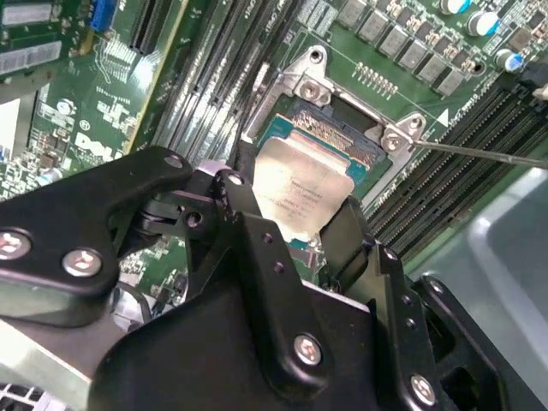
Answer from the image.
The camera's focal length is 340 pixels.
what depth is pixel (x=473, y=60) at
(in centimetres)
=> 14.4 cm
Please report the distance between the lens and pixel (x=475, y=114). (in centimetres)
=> 15.2 cm
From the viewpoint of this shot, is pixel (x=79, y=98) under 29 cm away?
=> Yes
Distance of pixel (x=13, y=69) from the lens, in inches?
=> 4.3 in
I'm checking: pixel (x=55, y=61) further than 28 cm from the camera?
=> No
